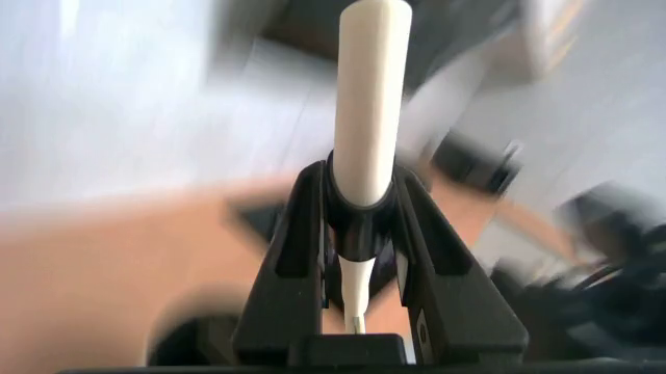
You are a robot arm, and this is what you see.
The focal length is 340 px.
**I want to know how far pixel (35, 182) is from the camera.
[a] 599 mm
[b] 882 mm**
[a]

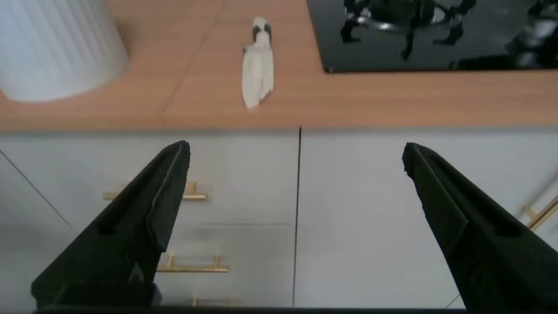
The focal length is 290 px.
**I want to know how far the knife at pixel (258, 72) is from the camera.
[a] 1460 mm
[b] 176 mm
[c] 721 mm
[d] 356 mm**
[d]

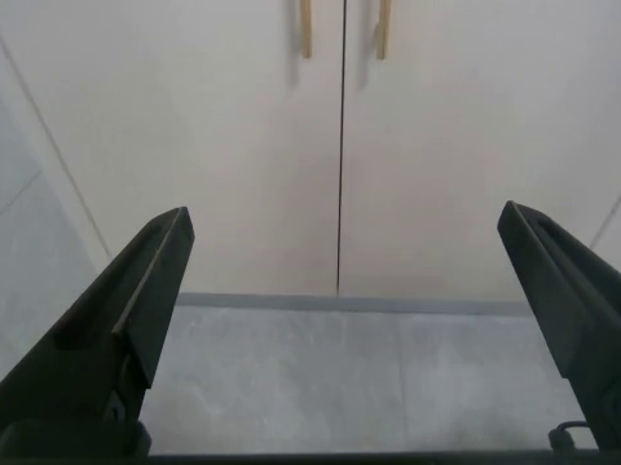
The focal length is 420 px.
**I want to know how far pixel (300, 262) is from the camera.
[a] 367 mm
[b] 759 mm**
[b]

